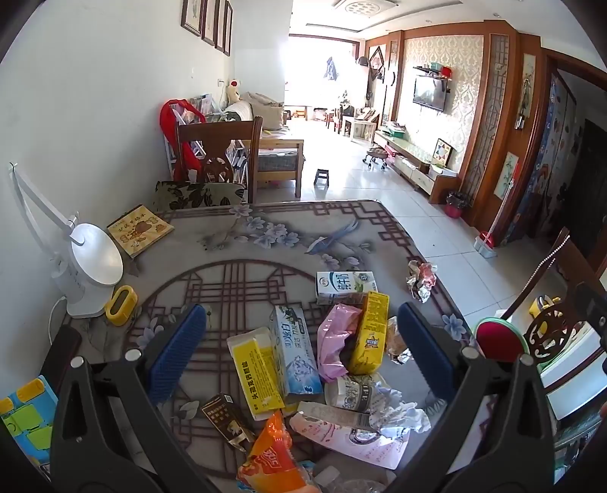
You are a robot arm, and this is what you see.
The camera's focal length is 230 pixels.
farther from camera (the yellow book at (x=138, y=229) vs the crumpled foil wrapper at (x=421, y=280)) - the yellow book
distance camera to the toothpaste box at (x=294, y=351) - 0.298m
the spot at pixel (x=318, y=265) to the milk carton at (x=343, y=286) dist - 0.106m
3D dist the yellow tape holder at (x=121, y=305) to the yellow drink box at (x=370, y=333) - 0.448m
